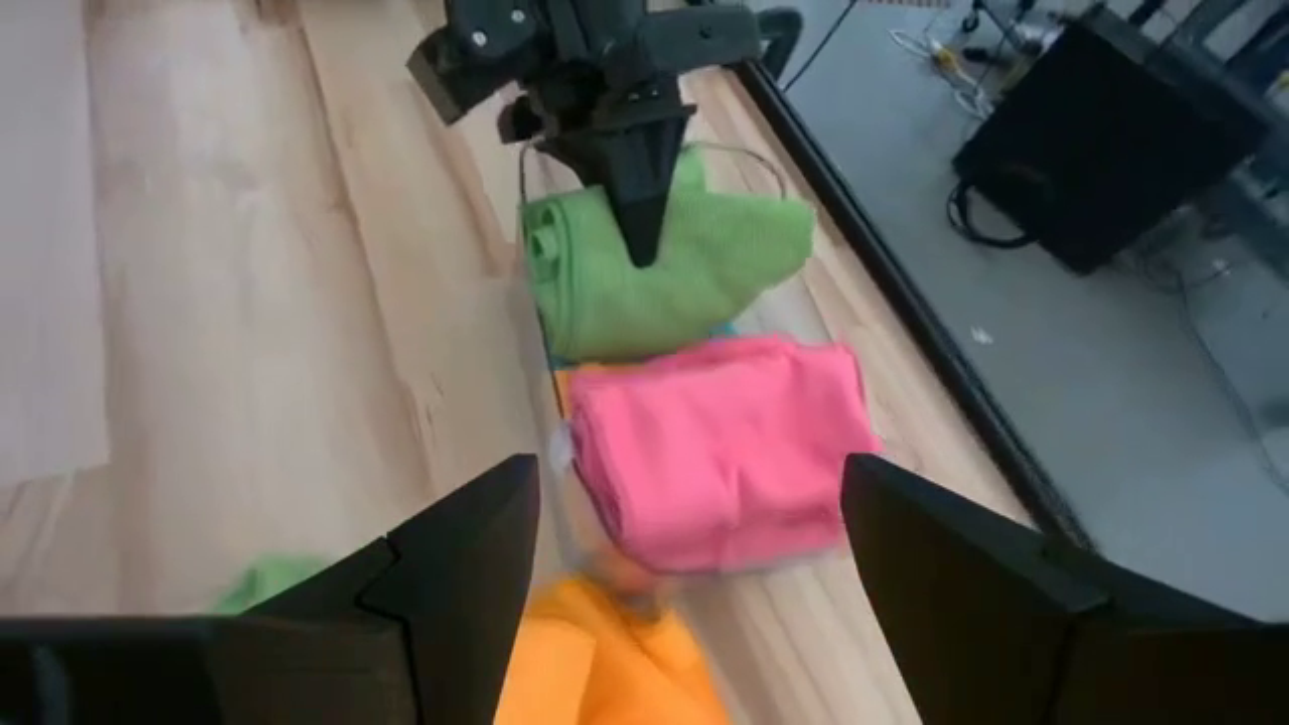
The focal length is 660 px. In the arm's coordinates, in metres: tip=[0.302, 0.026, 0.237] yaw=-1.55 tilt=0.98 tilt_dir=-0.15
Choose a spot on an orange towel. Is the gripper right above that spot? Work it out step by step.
Orange towel: at (607, 665)
Where the gripper would land: (553, 668)
Offset right in the picture ~ 0.028 m
Offset up in the picture ~ 0.008 m
Picture right, in the arm's axes = (cos(yaw), sin(yaw)) = (cos(-1.55), sin(-1.55)) = (0.021, -1.000)
Picture up, in the arm's axes = (-sin(yaw), cos(yaw)) = (1.000, 0.021)
Move = offset right * picture right + offset up * picture up = 0.028 * (0.021, -1.000) + 0.008 * (1.000, 0.021) = (0.009, -0.028) m
Target = tip + move = (0.302, 0.026) + (0.009, -0.028) = (0.311, -0.002) m
Length of the move = sqrt(0.009**2 + (-0.028)**2) = 0.029 m
Lined up (within 0.02 m)? 0.029 >= 0.02, so no
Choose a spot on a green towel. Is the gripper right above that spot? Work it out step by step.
Green towel: at (625, 313)
Where the gripper would land: (553, 668)
Offset right in the picture ~ 0.020 m
Offset up in the picture ~ 0.160 m
Picture right, in the arm's axes = (cos(yaw), sin(yaw)) = (cos(-1.55), sin(-1.55)) = (0.021, -1.000)
Picture up, in the arm's axes = (-sin(yaw), cos(yaw)) = (1.000, 0.021)
Move = offset right * picture right + offset up * picture up = 0.020 * (0.021, -1.000) + 0.160 * (1.000, 0.021) = (0.160, -0.017) m
Target = tip + move = (0.302, 0.026) + (0.160, -0.017) = (0.462, 0.009) m
Length of the move = sqrt(0.160**2 + (-0.017)**2) = 0.161 m
Lined up (within 0.02 m)? 0.161 >= 0.02, so no
